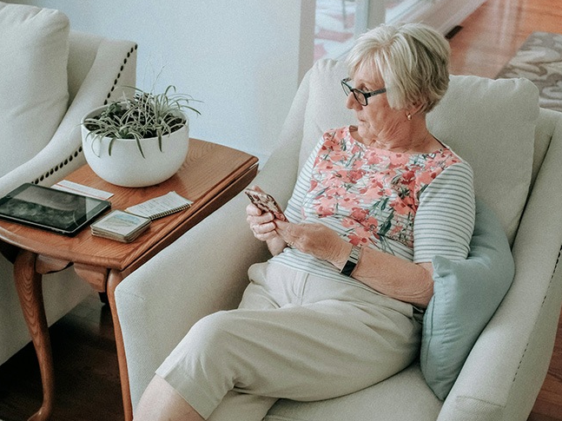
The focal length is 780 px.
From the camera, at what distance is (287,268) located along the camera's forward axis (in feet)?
5.72

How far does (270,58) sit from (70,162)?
1054mm

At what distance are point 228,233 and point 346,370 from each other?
445 millimetres

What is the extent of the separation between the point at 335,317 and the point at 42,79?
118 cm

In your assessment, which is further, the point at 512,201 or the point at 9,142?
the point at 9,142

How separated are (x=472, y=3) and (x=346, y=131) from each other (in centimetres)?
394

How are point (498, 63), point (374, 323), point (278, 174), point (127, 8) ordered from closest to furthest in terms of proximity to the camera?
point (374, 323)
point (278, 174)
point (127, 8)
point (498, 63)

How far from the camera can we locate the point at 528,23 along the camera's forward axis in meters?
5.28

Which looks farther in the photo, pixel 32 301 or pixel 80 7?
pixel 80 7

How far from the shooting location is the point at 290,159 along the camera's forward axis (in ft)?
6.83

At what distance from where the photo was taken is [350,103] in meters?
1.78

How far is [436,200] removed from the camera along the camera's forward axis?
1681 millimetres

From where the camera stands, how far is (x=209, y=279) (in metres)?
1.72

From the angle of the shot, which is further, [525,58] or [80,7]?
[525,58]

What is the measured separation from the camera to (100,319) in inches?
95.1

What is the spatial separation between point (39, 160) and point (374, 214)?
949 mm

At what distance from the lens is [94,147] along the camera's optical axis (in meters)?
1.91

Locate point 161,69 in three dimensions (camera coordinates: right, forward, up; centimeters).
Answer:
(-49, 315, 58)

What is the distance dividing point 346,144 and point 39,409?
105 centimetres

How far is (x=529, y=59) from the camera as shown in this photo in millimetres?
4576

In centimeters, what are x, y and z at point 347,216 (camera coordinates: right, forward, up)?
(15, 176, -1)

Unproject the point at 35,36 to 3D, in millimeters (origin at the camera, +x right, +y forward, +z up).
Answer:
(-698, 2200, 496)

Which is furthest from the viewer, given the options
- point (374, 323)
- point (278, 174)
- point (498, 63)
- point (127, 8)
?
point (498, 63)
